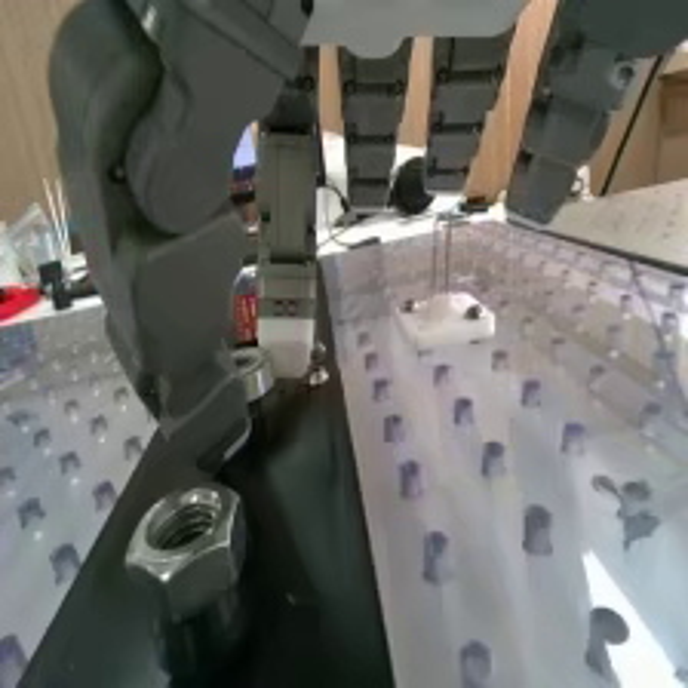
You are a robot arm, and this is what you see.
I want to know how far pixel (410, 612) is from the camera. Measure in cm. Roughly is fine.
8
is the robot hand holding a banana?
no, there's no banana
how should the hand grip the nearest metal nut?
pinch it across two opposite flat sides
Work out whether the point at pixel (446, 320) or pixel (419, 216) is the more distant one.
pixel (419, 216)
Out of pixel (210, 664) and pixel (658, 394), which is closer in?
pixel (210, 664)
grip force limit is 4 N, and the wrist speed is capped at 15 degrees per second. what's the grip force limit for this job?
the grip force limit is 4 N.
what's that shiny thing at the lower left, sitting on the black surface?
it's a metal hex nut with a threaded hole.
